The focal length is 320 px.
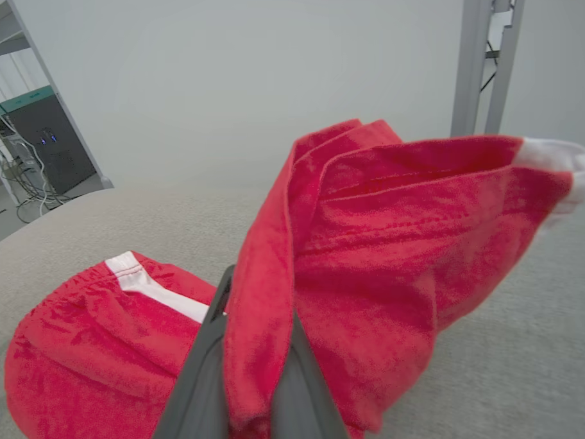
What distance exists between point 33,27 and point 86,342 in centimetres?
101.0

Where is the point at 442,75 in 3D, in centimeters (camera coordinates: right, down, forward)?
(22.5, -21.9, 53.5)

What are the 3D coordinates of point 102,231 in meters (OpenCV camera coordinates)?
(-0.272, 0.016, 0.417)

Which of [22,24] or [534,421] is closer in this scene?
[534,421]

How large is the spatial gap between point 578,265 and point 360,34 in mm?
455

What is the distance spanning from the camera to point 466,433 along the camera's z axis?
15.1 centimetres

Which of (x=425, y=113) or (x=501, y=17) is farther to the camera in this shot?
(x=425, y=113)

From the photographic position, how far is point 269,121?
26.56 inches

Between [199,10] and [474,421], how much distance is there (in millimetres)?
717

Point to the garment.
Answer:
(381,244)

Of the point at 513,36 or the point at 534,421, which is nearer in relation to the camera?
the point at 534,421

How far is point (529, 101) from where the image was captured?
1.698 ft

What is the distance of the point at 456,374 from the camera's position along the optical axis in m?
0.176

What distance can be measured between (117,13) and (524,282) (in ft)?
2.772

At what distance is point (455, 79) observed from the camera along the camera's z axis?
533 millimetres

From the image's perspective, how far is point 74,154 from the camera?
1.492 m

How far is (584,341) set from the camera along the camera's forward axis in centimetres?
18.6

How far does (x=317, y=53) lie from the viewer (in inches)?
22.77
